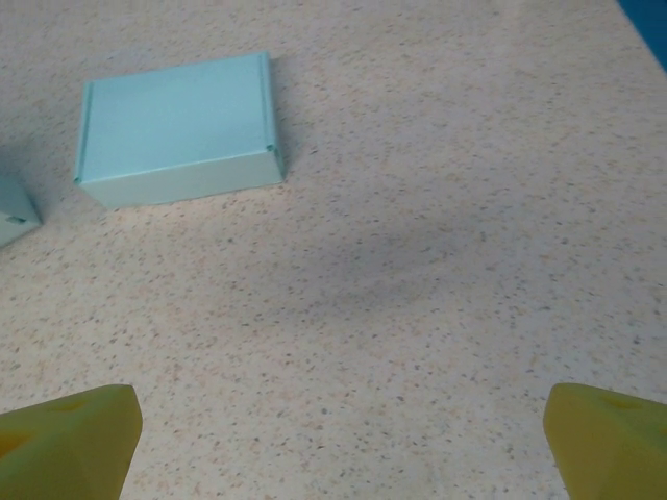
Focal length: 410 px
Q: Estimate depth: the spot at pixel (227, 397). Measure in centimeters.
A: 27cm
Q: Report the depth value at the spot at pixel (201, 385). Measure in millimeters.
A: 276mm
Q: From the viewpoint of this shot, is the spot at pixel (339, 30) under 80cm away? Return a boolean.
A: true
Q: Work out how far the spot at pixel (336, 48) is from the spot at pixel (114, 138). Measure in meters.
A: 0.22m
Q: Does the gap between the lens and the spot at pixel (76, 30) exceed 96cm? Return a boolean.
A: false
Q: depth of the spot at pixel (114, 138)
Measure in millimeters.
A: 311mm
